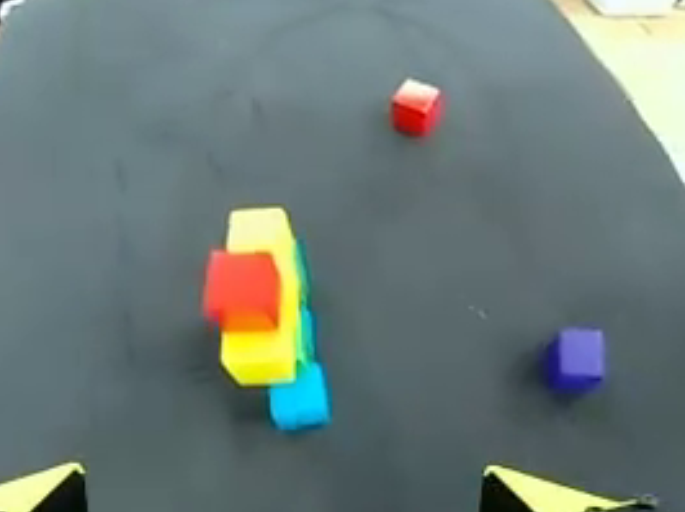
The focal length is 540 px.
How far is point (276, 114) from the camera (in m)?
0.461
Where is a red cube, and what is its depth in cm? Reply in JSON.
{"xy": [240, 279], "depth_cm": 25.1}
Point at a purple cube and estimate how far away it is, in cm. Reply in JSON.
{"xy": [578, 348], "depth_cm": 28.9}
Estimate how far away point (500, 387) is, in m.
0.318
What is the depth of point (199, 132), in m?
0.467
